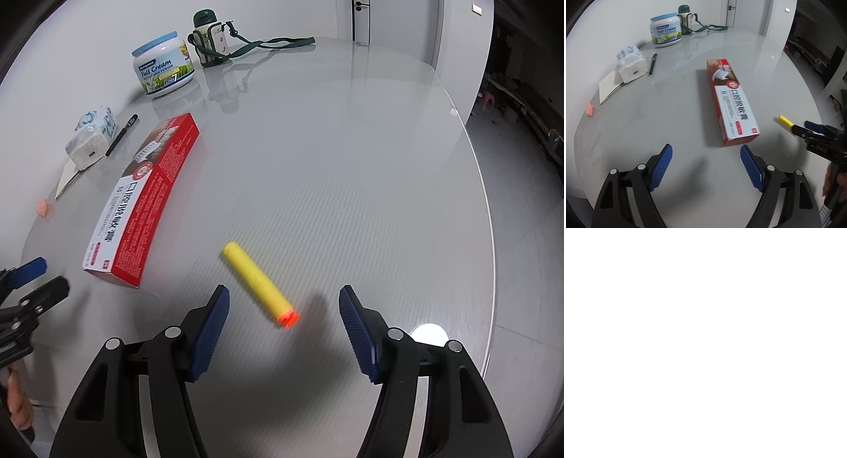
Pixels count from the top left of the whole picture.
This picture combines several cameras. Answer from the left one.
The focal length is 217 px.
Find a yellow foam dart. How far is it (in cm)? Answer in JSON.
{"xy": [260, 280], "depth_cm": 13.4}
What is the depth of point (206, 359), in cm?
7.4
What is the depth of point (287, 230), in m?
0.162
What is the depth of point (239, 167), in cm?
20.3
